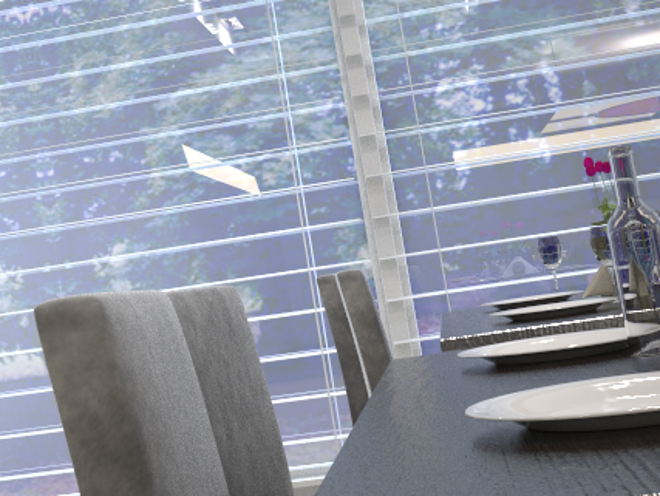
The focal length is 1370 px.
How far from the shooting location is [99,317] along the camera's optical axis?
793 mm

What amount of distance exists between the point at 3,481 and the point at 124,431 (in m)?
4.27

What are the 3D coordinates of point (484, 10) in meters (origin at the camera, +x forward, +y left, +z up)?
(4.74, -0.53, 0.82)

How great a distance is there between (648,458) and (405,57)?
161 inches

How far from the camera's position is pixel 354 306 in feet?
7.53

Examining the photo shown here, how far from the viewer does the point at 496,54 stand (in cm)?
474

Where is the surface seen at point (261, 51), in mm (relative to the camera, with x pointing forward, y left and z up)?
(4803, 238, 693)

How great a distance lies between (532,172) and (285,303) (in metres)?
0.95

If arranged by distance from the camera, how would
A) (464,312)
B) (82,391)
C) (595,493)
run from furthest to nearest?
(464,312)
(82,391)
(595,493)

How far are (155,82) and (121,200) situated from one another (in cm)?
44

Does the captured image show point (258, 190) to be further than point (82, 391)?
Yes

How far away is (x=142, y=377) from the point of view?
2.73ft

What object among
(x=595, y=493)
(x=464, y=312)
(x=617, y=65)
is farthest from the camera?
(x=617, y=65)

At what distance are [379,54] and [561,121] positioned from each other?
2.14 ft

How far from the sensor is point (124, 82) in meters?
4.84

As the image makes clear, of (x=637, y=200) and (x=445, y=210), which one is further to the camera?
(x=445, y=210)

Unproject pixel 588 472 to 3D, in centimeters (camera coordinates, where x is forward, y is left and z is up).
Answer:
(72, -13, -11)

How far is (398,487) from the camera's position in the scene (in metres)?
0.75

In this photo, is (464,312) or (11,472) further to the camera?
(11,472)

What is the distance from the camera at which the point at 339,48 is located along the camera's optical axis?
15.6 feet

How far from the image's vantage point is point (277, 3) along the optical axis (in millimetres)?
4803

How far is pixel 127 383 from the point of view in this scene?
797mm

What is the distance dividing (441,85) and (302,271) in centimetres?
80
